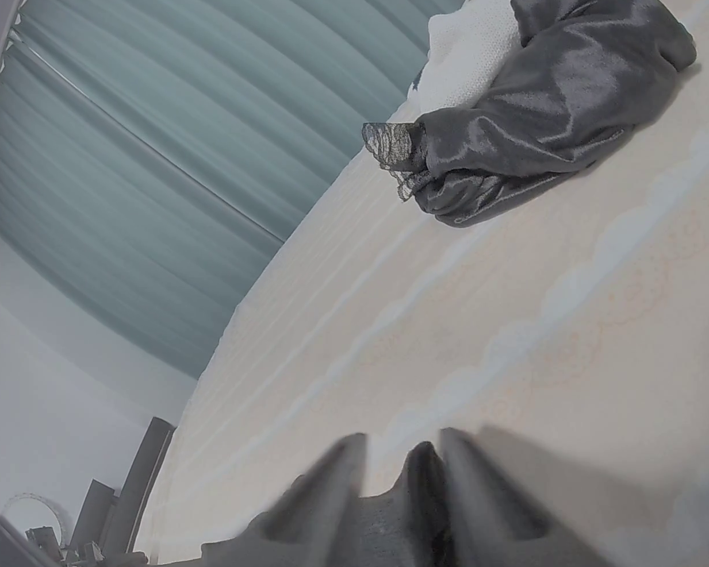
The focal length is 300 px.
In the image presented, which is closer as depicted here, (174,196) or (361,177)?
(361,177)

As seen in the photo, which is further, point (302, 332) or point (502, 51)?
point (302, 332)

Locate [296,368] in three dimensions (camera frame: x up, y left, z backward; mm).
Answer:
(-80, 56, -277)

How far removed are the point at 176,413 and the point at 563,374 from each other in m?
2.70

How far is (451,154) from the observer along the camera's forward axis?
0.15 meters

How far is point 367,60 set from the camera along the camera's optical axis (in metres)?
1.13

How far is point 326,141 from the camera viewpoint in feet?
4.34

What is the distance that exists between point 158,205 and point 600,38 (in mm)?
1912

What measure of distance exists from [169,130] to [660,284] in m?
1.79

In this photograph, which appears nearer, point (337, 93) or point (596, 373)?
point (596, 373)

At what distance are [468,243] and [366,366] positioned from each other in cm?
9.4

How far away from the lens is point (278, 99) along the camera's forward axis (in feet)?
4.02

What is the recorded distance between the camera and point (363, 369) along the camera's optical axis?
17.7cm

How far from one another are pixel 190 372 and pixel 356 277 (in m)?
2.59

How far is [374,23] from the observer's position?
1041mm

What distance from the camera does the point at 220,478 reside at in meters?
0.29

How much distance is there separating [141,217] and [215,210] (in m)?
0.50

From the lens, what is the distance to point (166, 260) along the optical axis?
1714mm

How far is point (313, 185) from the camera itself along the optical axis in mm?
1437

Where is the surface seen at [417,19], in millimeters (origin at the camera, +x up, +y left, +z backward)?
(1169, -241, -1027)

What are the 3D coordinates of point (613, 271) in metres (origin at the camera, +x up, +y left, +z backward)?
(0.004, -0.086, -0.077)

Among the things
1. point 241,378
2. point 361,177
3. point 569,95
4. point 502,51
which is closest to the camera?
point 569,95

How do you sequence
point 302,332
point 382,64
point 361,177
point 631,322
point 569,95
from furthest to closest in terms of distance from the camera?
point 382,64
point 361,177
point 302,332
point 569,95
point 631,322
